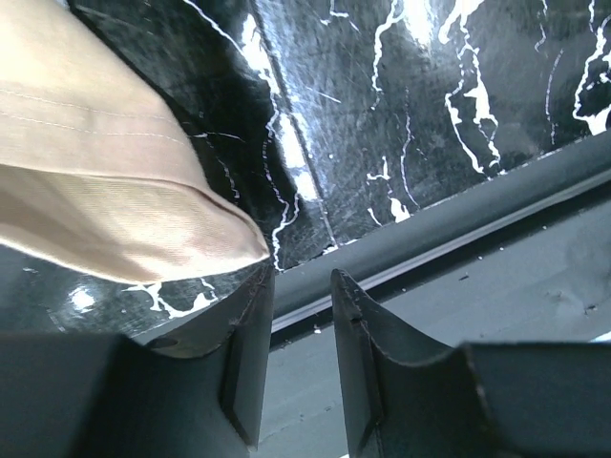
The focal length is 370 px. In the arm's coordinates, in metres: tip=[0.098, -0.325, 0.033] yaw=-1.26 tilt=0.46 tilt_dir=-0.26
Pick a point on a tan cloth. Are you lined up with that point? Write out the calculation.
Tan cloth: at (107, 197)
Spot straight below the gripper: (289, 251)
Offset right in the picture ≈ -0.069 m
Offset up in the picture ≈ 0.033 m
Picture right, in the arm's axes = (cos(yaw), sin(yaw)) = (cos(-1.26), sin(-1.26)) = (0.306, -0.952)
Picture up, in the arm's axes = (-sin(yaw), cos(yaw)) = (0.952, 0.306)
Move = offset right × picture right + offset up × picture up = -0.069 × (0.306, -0.952) + 0.033 × (0.952, 0.306) = (0.010, 0.076) m
New position = tip + move = (0.098, -0.325) + (0.010, 0.076) = (0.108, -0.249) m
Distance to move = √(0.010² + 0.076²) = 0.077 m
Lined up (within 0.02 m)? 0.077 ≥ 0.02, so no
